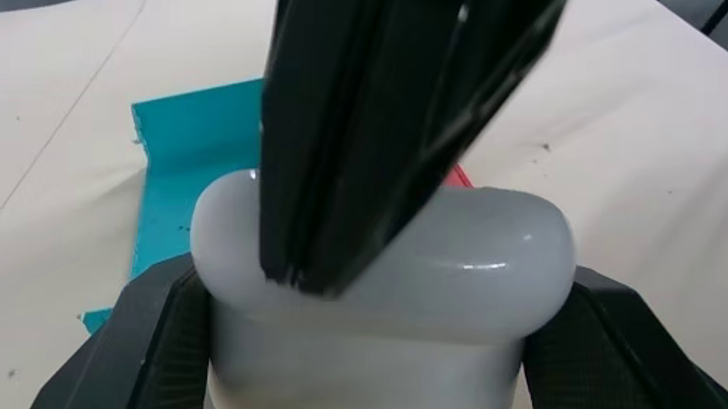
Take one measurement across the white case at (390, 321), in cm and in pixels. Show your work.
Actual size: about 4.5 cm
Edges: (211, 310), (534, 331)
Apparent size = sqrt((534 - 211)^2 + (331 - 310)^2) = 324 px
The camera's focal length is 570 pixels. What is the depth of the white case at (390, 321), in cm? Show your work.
Depth = focal length * actual size / apparent size = 570 * 4.5 / 324 = 7.9 cm
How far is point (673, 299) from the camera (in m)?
0.206
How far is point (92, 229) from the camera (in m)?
0.303
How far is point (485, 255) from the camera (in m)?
0.070
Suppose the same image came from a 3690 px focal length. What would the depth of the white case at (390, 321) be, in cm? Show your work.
Depth = focal length * actual size / apparent size = 3690 * 4.5 / 324 = 51.2 cm
